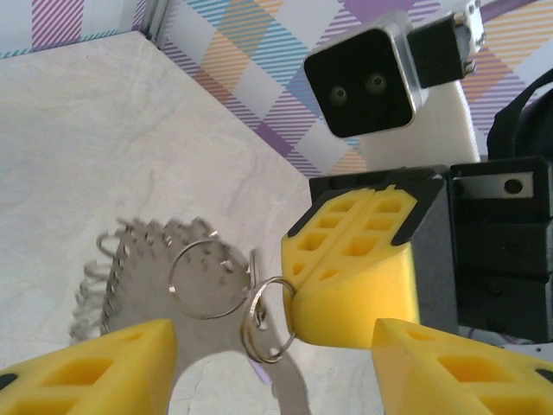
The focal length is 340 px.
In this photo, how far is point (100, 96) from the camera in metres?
0.51

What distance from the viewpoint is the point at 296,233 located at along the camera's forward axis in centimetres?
12.9

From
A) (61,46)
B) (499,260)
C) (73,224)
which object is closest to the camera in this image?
(499,260)

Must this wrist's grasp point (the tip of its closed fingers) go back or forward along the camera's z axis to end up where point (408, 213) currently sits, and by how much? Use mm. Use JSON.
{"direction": "forward", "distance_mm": 17}

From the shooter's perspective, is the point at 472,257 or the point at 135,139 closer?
the point at 472,257

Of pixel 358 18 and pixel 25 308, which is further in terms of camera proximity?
pixel 358 18

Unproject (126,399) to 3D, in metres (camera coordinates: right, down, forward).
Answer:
(-0.028, 0.036, 0.064)

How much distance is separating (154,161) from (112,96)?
132 mm

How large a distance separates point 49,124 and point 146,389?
18.57 inches

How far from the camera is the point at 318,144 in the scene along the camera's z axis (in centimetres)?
70.1

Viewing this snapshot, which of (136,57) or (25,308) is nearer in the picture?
(25,308)

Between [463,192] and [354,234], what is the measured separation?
6.1cm

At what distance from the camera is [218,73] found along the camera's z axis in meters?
0.71

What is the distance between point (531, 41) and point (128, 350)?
632 millimetres

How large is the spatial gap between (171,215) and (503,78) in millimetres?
537

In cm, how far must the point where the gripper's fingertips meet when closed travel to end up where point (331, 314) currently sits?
1.7

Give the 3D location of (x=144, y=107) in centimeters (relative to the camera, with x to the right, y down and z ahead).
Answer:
(-20.4, -16.2, 54.2)

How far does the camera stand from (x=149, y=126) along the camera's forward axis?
524 millimetres

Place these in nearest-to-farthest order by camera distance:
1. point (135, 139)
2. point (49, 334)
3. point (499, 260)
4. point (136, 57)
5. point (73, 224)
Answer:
1. point (499, 260)
2. point (49, 334)
3. point (73, 224)
4. point (135, 139)
5. point (136, 57)

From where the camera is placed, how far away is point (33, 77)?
46.3 cm

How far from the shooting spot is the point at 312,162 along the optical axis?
2.390 ft

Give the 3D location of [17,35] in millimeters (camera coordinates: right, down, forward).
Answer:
(-356, -242, 471)

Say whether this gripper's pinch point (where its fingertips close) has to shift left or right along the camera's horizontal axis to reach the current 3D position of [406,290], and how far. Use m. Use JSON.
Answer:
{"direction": "right", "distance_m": 0.038}

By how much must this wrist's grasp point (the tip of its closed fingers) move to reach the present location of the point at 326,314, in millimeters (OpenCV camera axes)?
(15, -5, 4)

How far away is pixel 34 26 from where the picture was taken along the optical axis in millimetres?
482

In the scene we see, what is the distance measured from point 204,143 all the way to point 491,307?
0.50 meters

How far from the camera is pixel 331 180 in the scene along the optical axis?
6.74 inches
